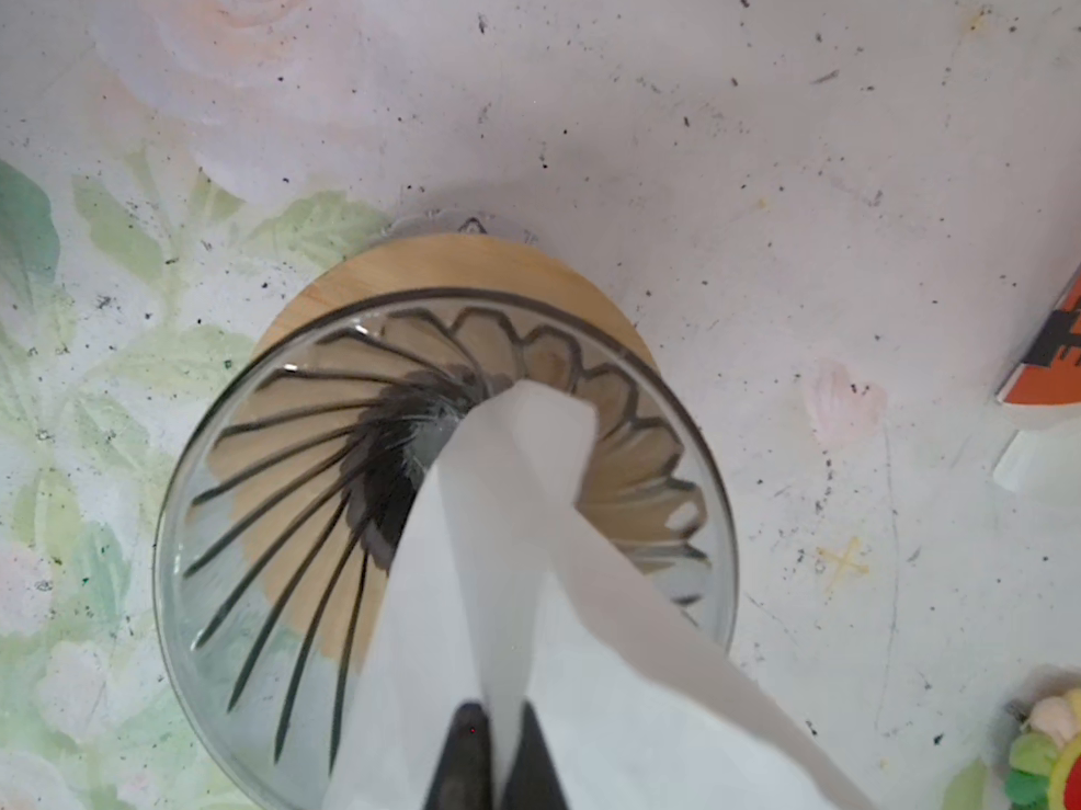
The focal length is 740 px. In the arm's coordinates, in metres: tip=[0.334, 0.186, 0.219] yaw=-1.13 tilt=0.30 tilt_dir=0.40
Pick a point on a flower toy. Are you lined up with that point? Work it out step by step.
Flower toy: pixel (1071, 755)
Spot straight below the gripper: (476, 361)
Error right in the picture ≈ 0.256 m
Error up in the picture ≈ -0.160 m
Picture right, in the arm's axes = (cos(yaw), sin(yaw)) = (cos(-1.13), sin(-1.13)) = (0.427, -0.904)
Picture up, in the arm's axes = (-sin(yaw), cos(yaw)) = (0.904, 0.427)
Move = error right × picture right + error up × picture up = 0.256 × (0.427, -0.904) + (-0.160) × (0.904, 0.427) = (-0.035, -0.300) m
Target = tip + move = (0.334, 0.186) + (-0.035, -0.300) = (0.299, -0.114) m
Distance to move = √((-0.035)² + (-0.300)²) = 0.302 m
Lined up (within 0.02 m)? 0.302 ≥ 0.02, so no
